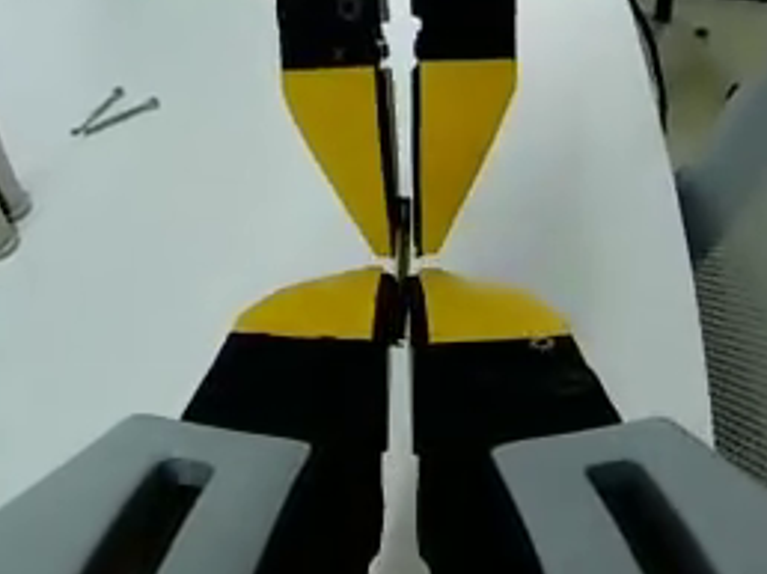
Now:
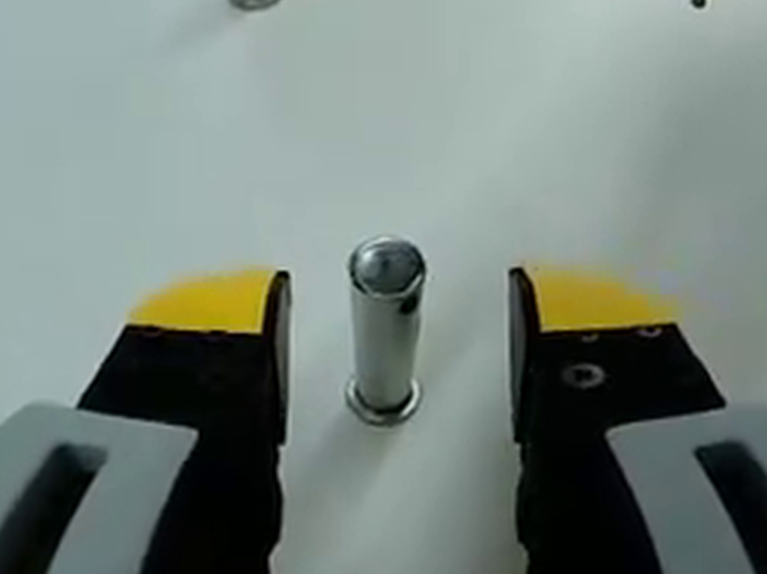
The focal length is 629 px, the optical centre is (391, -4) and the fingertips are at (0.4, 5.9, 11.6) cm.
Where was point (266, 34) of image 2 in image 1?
[7, 282]
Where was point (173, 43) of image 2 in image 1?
out of view
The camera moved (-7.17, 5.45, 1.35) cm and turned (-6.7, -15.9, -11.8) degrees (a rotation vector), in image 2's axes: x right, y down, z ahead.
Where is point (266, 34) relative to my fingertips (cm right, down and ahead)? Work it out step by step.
Match in image 1: (7, 282)
Lens distortion: too large to triangulate
Depth by eye ~ 26.9 cm
Right of the camera = (x - centre x) * depth / focal length = (266 - 391) * 26.9 / 629 = -5.3 cm
Down from the camera = (y - centre y) * depth / focal length = (34 - (-4)) * 26.9 / 629 = 1.6 cm
Offset = (right, down, depth) - fingertips = (-5.3, 1.6, 26.9) - (0.4, 5.9, 11.6) = (-5.7, -4.3, 15.3) cm
Between the fingers? no
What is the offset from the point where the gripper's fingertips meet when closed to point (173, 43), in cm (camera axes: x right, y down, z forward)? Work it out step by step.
Match in image 1: out of view, so can't triangulate
Depth by eye ~ 26.0 cm
Right of the camera ~ -9.4 cm
Down from the camera ~ 2.0 cm
Offset = (right, down, depth) - fingertips = (-9.4, 2.0, 26.0) - (0.4, 5.9, 11.6) = (-9.8, -3.9, 14.4) cm
Between the fingers? no
